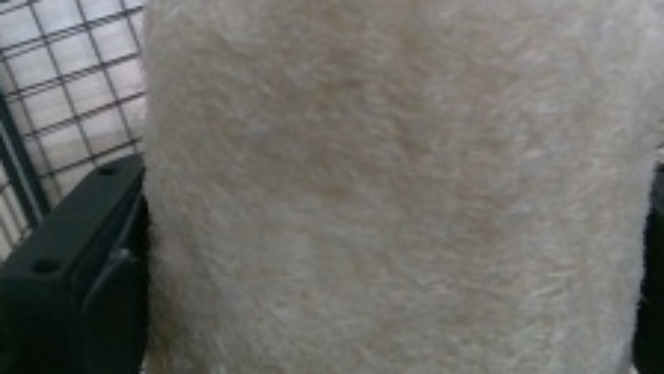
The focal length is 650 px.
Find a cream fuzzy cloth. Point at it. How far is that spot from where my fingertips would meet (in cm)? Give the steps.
Where the fingertips would meet: at (369, 194), depth: about 11.4 cm
Cream fuzzy cloth: at (398, 227), depth: about 6.7 cm
Ahead = object depth - fingertip depth = 6.7 - 11.4 = -4.7 cm
Right of the fingertips: about -0.1 cm
Down from the fingertips: about 0.0 cm
Straight-line distance = sqrt(ahead^2 + right^2 + down^2) = sqrt((-4.7)^2 + (-0.1)^2 + 0.0^2) = 4.7 cm
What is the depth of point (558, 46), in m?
0.064
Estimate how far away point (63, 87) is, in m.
0.197
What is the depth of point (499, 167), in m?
0.066
